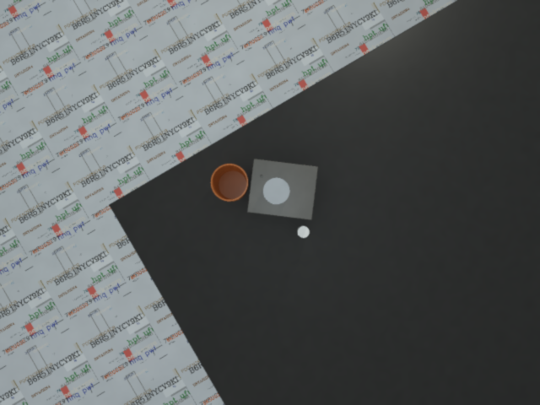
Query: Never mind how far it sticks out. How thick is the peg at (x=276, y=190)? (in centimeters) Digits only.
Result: 5
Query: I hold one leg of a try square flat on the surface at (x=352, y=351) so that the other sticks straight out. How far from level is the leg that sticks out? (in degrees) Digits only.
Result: 90
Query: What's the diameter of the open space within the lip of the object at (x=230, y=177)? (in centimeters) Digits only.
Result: 6
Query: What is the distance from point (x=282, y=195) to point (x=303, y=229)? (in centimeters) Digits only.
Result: 10
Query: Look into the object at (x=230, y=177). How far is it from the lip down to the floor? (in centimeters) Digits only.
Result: 7
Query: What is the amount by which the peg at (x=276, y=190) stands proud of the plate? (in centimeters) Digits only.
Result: 2
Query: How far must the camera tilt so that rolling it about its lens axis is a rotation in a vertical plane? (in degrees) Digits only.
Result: 88
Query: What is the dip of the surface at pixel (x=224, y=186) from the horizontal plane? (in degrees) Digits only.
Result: 1
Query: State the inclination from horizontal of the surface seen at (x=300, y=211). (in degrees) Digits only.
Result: 0
